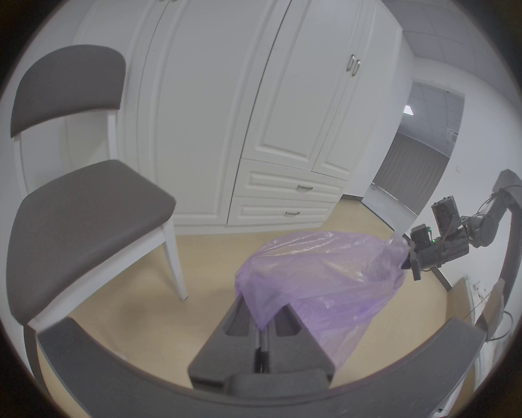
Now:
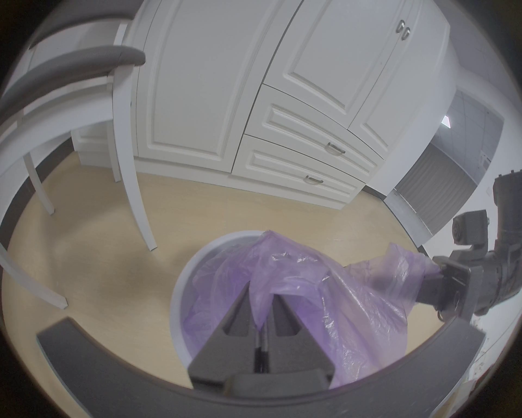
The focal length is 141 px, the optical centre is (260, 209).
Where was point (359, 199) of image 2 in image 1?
[337, 210]
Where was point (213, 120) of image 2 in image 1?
[207, 191]
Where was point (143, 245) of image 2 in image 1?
[177, 297]
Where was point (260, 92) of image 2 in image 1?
[240, 164]
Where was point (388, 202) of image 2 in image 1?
[366, 201]
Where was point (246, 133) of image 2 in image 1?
[234, 195]
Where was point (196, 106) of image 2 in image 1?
[193, 183]
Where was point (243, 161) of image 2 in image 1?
[235, 214]
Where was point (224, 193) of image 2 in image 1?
[224, 239]
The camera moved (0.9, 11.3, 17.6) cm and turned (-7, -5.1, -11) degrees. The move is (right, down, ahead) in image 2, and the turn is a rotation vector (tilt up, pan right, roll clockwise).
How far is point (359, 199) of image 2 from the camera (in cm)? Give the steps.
Same point in image 1: (337, 210)
Lens distortion: too large to triangulate
Estimated depth: about 130.3 cm
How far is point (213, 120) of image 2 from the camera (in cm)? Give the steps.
Same point in image 1: (207, 191)
Lens distortion: too large to triangulate
Estimated depth: about 41.8 cm
